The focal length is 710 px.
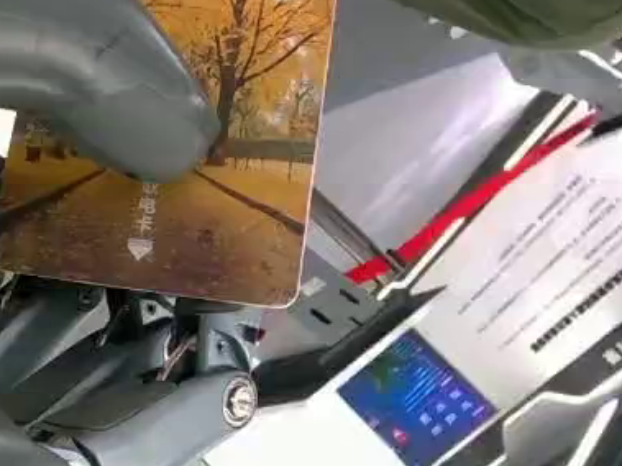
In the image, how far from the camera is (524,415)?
343.70 inches

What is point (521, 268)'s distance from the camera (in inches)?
323.11

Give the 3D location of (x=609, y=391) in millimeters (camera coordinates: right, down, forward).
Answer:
(3103, 1682, 8062)

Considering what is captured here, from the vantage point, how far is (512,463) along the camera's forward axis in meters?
8.723

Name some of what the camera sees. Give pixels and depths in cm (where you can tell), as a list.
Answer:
- hotel card (251,89)
- blue screen (419,401): 914.5 cm

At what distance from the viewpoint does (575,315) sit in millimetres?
8103

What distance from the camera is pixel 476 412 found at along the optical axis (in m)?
9.003

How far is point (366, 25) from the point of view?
309.8 cm

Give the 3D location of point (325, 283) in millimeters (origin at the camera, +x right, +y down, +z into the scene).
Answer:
(24, 103, 1486)

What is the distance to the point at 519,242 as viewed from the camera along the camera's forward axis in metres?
8.086

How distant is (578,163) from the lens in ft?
24.605
